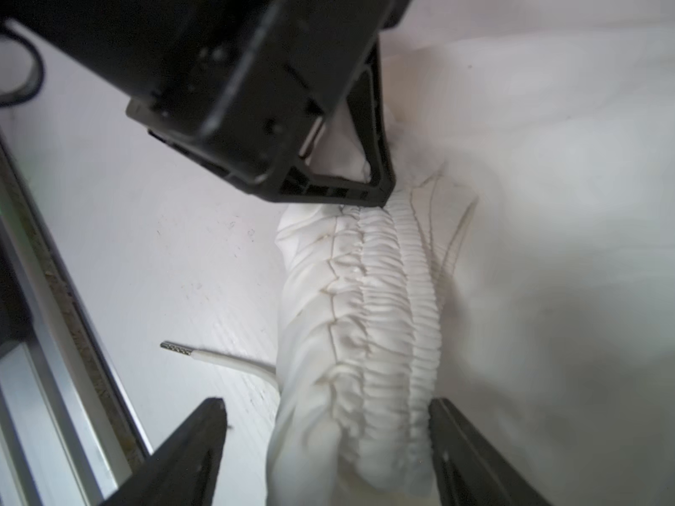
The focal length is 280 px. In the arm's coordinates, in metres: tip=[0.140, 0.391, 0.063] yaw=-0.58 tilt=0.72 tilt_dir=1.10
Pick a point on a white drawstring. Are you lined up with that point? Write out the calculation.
White drawstring: at (224, 362)
Where the gripper would land if lowered vertically: (324, 413)
Error right in the image ≈ -0.060 m
Error up in the image ≈ 0.009 m
Image right, in the arm's axes = (cos(yaw), sin(yaw)) = (cos(-0.58), sin(-0.58)) = (0.836, -0.548)
Image up, in the arm's axes = (-sin(yaw), cos(yaw)) = (0.548, 0.836)
Move = error right × image right + error up × image up = -0.060 × (0.836, -0.548) + 0.009 × (0.548, 0.836) = (-0.045, 0.040) m
Goal = tip + move = (0.140, 0.391) + (-0.045, 0.040) = (0.095, 0.431) m
Length of the move = √((-0.045)² + 0.040²) = 0.060 m
Lined up (within 0.02 m)? 0.060 ≥ 0.02, so no
